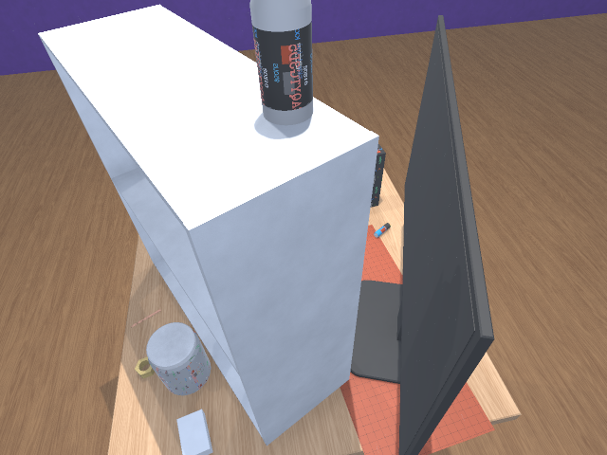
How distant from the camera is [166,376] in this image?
64.5 centimetres

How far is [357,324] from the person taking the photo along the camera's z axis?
30.91 inches

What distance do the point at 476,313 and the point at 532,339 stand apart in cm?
158.4

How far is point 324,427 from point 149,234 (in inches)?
17.30

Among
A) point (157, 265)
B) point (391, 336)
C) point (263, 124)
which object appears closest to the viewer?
point (263, 124)

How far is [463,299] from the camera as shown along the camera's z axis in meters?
0.282

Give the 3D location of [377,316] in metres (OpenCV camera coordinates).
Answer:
(0.151, 0.183, 0.797)

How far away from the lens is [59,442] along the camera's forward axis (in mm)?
1351

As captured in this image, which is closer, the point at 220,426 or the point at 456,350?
the point at 456,350

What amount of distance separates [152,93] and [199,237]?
0.719 feet

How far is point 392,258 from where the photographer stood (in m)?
0.914

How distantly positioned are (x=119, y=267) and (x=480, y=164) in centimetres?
210.1

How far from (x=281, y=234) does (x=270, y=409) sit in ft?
1.131

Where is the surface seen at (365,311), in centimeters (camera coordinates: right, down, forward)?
(12.9, 17.5, 80.6)

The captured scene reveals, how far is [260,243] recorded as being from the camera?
32.5cm

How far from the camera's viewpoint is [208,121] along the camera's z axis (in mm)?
368

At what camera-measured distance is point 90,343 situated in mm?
1609

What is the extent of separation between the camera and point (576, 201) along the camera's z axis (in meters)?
2.095

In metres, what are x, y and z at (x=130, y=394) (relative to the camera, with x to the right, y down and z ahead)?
(-0.319, 0.309, 0.713)

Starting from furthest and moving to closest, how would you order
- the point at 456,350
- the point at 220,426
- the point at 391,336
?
the point at 391,336
the point at 220,426
the point at 456,350

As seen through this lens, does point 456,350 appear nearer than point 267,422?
Yes

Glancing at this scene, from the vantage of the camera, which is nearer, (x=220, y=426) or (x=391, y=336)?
(x=220, y=426)

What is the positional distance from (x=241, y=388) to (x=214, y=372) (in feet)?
0.220
